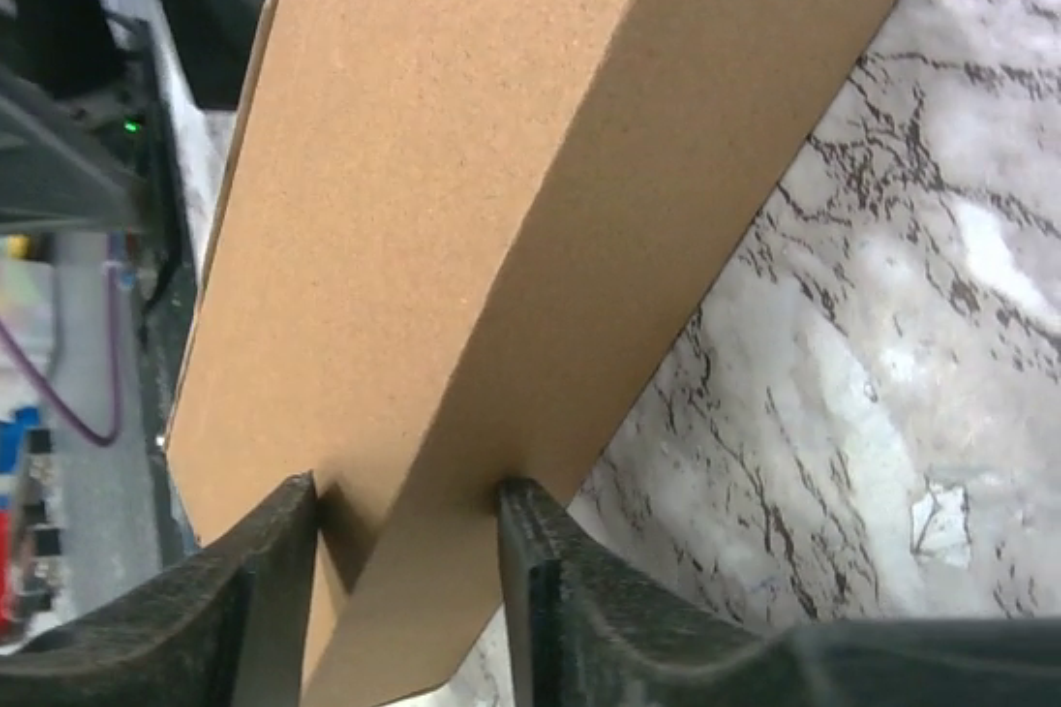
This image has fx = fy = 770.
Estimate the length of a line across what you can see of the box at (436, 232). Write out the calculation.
True size ≈ 10.5 cm
Opposite edges: (244, 107), (651, 373)
Apparent size = sqrt((651 - 244)^2 + (373 - 107)^2) = 486 px
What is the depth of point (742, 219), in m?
0.13
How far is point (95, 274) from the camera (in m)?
0.63
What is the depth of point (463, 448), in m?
0.13
